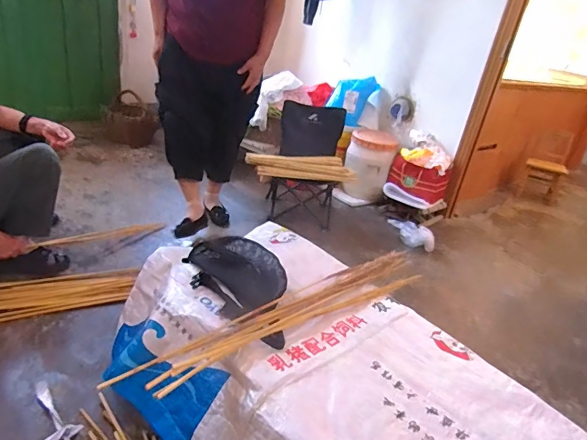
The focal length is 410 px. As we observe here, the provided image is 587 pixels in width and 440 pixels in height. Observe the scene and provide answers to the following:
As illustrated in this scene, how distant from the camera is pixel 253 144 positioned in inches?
88.98

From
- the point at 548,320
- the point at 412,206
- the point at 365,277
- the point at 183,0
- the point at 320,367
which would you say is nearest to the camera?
the point at 320,367

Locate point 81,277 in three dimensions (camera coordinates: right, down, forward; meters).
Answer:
(-0.704, 0.189, 1.374)

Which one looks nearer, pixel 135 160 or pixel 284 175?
pixel 284 175

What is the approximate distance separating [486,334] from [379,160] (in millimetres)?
1015

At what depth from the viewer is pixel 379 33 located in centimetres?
212.8

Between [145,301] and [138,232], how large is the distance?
0.69 m

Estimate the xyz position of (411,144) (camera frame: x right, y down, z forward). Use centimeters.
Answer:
(61.3, -39.4, 215.4)

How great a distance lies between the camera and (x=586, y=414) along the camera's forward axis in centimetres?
113.9

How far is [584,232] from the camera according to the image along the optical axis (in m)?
2.26

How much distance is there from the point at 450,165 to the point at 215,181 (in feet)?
3.77

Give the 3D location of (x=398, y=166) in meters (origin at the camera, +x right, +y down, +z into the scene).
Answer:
(0.521, -0.268, 2.058)

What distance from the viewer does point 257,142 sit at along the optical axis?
7.324 feet

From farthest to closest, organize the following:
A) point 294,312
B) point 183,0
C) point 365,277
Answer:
1. point 183,0
2. point 365,277
3. point 294,312

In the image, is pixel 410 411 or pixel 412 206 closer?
pixel 410 411

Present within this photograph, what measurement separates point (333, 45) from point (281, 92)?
44.2cm

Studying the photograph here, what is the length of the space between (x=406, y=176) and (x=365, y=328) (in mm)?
1263

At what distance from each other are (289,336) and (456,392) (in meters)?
0.34

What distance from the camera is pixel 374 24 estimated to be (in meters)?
2.12

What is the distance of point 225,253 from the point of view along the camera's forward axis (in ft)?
3.45

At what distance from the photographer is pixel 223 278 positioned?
101.8 cm

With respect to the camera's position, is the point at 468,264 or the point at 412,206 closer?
the point at 468,264

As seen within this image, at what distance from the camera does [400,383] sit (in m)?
0.79
